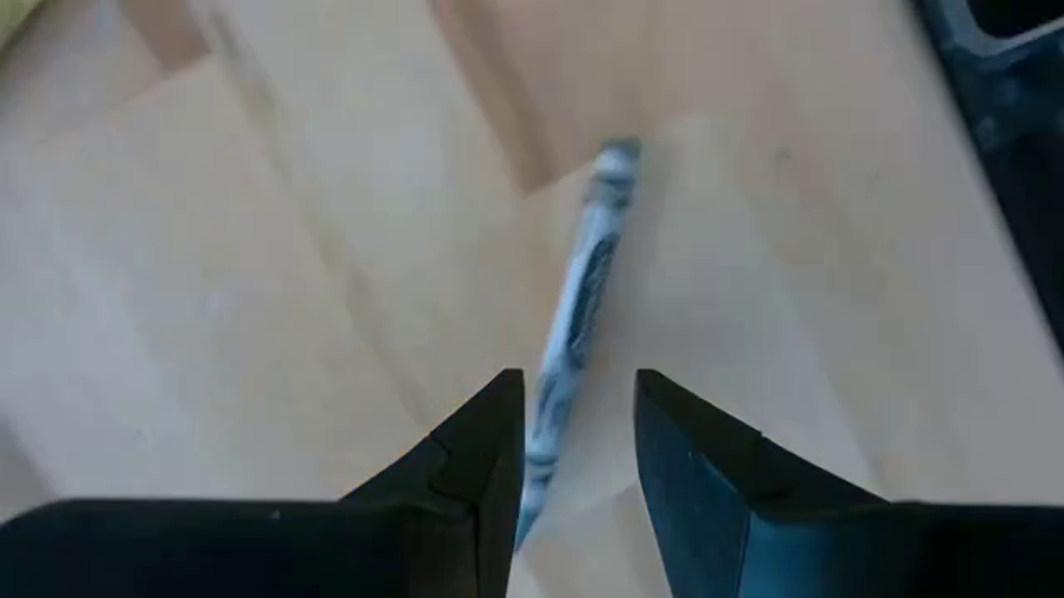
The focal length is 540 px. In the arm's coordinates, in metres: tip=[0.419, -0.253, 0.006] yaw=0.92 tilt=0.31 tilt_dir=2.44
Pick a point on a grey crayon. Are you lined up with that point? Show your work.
Grey crayon: pixel (576, 316)
Spot straight below the gripper: (579, 386)
Offset right in the image ≈ -0.001 m
Offset up in the image ≈ 0.016 m
Image right, in the arm's axes = (cos(yaw), sin(yaw)) = (cos(0.92), sin(0.92)) = (0.606, 0.796)
Image up, in the arm's axes = (-sin(yaw), cos(yaw)) = (-0.796, 0.606)
Move = offset right · image right + offset up · image up = -0.001 · (0.606, 0.796) + 0.016 · (-0.796, 0.606) = (-0.013, 0.009) m
New position = tip + move = (0.419, -0.253) + (-0.013, 0.009) = (0.406, -0.244) m
Length of the move = √((-0.013)² + 0.009²) = 0.016 m
Lined up (within 0.02 m)? 0.016 < 0.02, so yes
